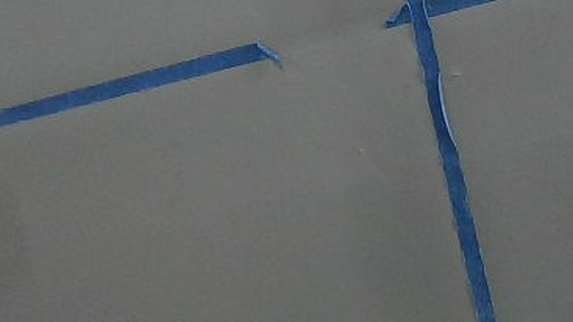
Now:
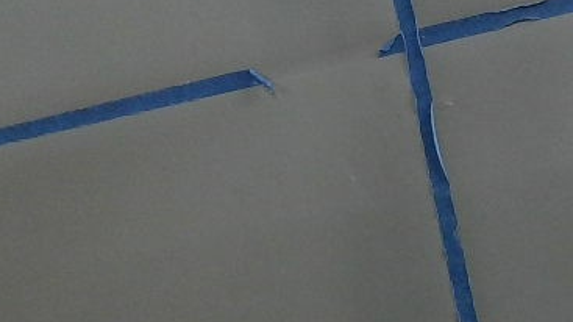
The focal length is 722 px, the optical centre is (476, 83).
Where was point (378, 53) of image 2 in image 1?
[385, 25]
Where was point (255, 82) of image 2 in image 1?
[262, 55]
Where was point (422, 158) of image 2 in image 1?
[431, 129]
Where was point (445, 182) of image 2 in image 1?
[455, 152]
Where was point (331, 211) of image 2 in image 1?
[342, 183]
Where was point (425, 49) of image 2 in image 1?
[431, 19]
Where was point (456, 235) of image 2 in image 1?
[466, 204]
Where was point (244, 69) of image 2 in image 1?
[252, 43]
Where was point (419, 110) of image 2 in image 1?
[426, 80]
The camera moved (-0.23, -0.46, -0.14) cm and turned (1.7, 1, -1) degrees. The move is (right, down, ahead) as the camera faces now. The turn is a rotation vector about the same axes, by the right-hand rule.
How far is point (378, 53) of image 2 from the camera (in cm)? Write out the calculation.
In image 1: (385, 25)
Lens distortion: small
Without the rotation = (385, 25) rotated by (-1.7, -1, 1) degrees = (373, 45)
Parallax in y = 45 - 53 = -8 px, too small to triangulate
Estimated depth ≈ 37.8 cm
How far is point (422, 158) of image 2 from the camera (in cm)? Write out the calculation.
In image 1: (431, 129)
Lens distortion: small
Without the rotation = (431, 129) rotated by (-1.7, -1, 1) degrees = (417, 150)
Parallax in y = 150 - 158 = -8 px, too small to triangulate
Estimated depth ≈ 37.5 cm
